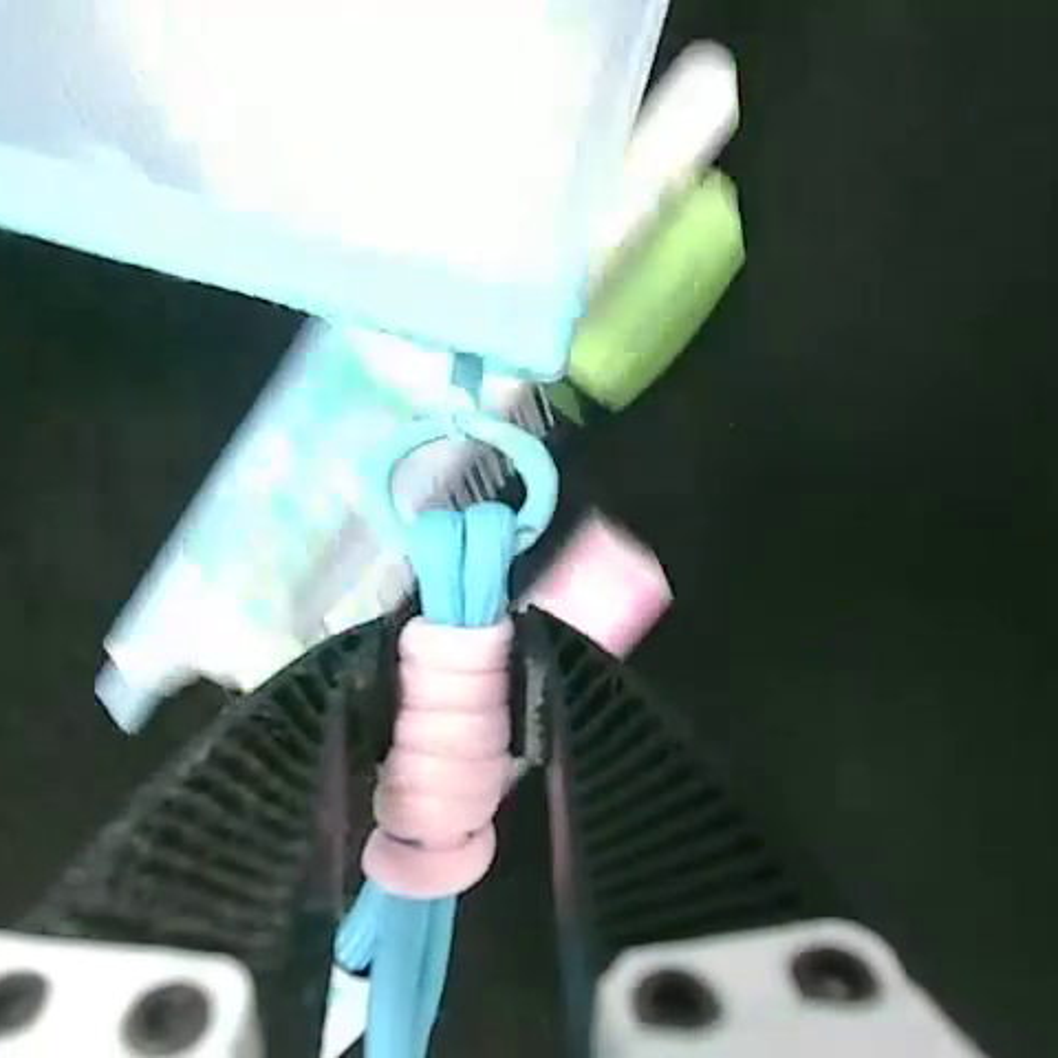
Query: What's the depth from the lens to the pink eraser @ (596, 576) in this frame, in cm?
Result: Around 18.9 centimeters.
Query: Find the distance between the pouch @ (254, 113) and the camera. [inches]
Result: I'd estimate 6.8 inches.
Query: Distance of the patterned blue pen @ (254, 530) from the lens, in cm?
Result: Around 18.0 centimeters.
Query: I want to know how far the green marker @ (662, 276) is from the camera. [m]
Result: 0.179 meters from the camera.
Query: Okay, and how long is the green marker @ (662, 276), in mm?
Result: Estimated 45 millimeters.
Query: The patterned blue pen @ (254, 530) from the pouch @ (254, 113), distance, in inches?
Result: Approximately 2.8 inches.
